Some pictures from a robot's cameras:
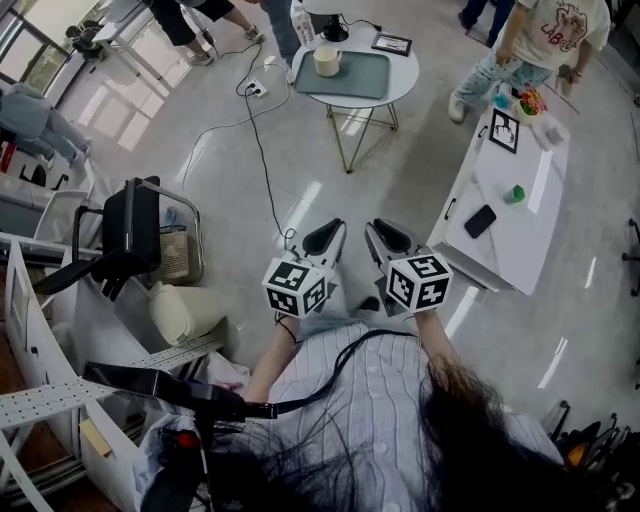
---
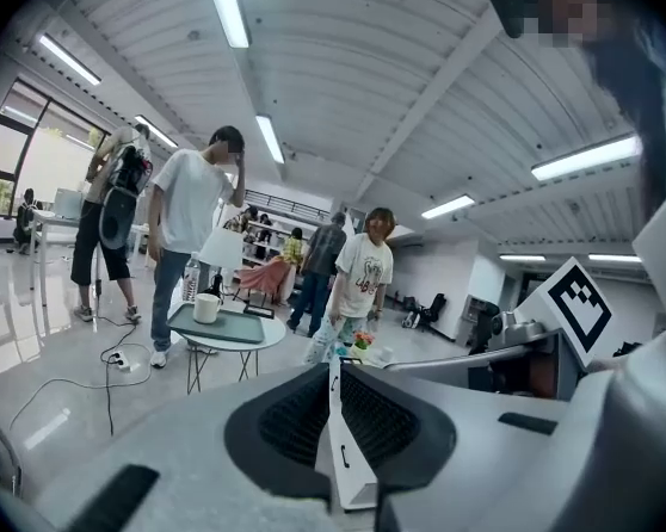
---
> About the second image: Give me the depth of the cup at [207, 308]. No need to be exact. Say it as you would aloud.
Fifty-five centimetres.
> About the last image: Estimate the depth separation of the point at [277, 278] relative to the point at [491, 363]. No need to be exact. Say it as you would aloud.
Two hundred sixty-nine centimetres.
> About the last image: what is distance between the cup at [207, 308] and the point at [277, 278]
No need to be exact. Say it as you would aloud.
Two hundred twenty-six centimetres.
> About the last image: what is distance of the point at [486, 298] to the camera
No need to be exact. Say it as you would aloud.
Three hundred ninety-one centimetres.
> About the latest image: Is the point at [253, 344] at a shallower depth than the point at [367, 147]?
Yes.
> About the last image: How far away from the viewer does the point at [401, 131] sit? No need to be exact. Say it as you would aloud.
One hundred eighty-one centimetres.
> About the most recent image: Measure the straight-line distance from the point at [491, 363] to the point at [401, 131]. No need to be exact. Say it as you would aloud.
Two hundred fifty-one centimetres.
